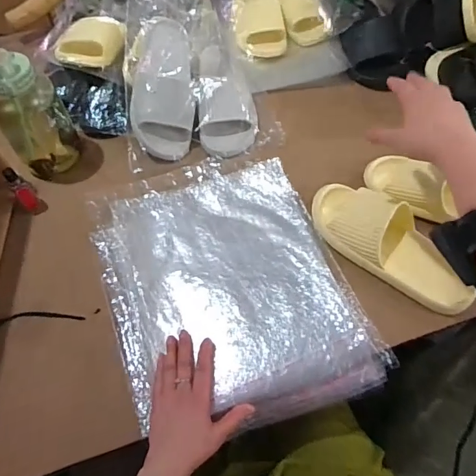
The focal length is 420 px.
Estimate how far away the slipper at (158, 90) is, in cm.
77.9
